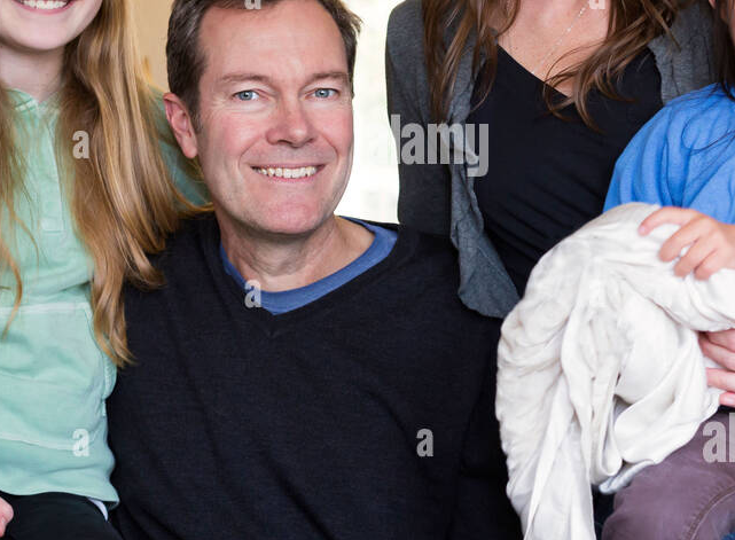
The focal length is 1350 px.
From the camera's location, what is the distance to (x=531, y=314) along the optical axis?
1308 mm

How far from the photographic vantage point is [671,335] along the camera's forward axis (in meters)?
1.30

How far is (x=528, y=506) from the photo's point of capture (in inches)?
52.1

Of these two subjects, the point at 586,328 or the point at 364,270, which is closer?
the point at 586,328

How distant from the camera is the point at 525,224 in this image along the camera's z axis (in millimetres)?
1630

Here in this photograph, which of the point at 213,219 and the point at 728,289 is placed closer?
the point at 728,289

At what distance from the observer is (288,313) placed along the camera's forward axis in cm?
150

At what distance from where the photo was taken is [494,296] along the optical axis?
1.55 meters

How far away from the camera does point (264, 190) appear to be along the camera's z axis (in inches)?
58.1

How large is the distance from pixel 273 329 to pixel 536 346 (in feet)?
1.06

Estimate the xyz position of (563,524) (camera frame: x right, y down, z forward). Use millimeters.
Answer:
(188, 243, 1301)

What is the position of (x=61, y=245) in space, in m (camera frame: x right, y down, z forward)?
(-0.34, -0.03, 1.52)

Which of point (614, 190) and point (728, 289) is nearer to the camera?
point (728, 289)

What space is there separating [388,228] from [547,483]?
437 mm

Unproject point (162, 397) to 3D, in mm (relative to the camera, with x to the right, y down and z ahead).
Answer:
(-222, 137, 1487)

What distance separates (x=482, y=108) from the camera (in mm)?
1656

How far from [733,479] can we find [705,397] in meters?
0.08

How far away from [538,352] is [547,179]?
373mm

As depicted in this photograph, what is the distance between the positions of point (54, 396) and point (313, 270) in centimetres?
31

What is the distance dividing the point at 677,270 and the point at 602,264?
72 mm

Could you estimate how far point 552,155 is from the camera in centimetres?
163
